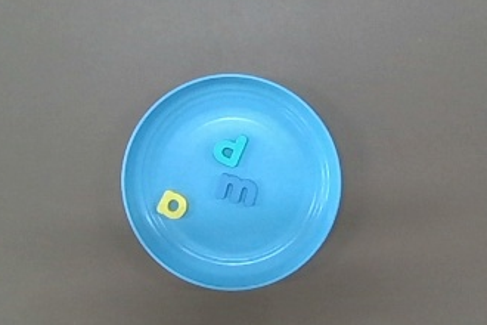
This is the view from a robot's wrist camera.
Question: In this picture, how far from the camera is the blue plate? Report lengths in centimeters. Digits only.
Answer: 53.3

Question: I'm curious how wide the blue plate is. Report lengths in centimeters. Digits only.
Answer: 19.6

